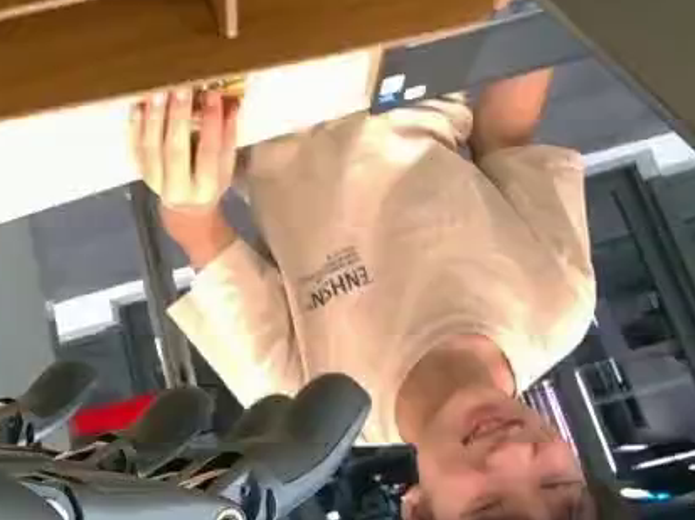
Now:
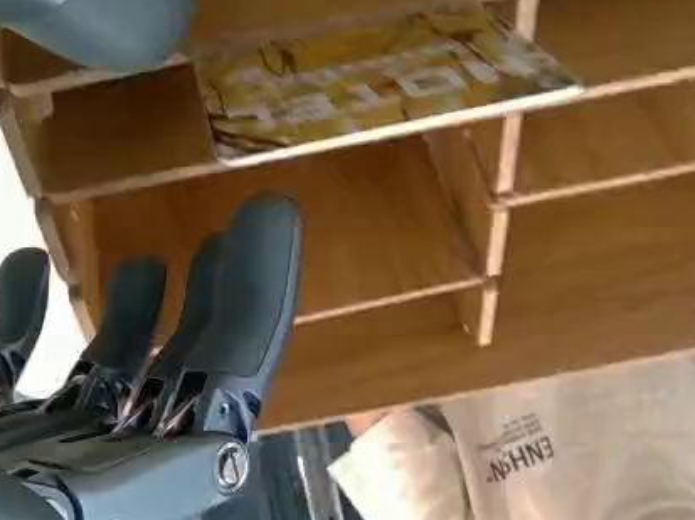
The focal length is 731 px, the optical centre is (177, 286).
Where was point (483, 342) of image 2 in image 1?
[231, 34]
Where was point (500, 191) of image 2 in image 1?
out of view
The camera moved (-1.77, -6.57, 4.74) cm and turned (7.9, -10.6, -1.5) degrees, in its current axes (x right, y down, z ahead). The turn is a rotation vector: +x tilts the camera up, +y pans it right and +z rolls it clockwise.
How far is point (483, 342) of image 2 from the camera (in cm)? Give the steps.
Same point in image 1: (231, 34)
Lens distortion: small
Without the rotation = (231, 34) rotated by (-7.9, 10.6, 1.5) degrees = (371, 140)
Parallax in y = 140 - 342 = -202 px
Pixels from centre = 140 - 286 = -146 px
Depth = (focal length * move down - pixels from centre * move ahead) / parallax = (731 * (-6.57) - (-146) * 4.74) / (-202) = (-4802.67 - (-692.04)) / (-202) = -4110.63 / (-202) = 20.3 cm
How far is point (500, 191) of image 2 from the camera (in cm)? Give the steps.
Same point in image 1: out of view, so can't triangulate
Depth: about 16.9 cm
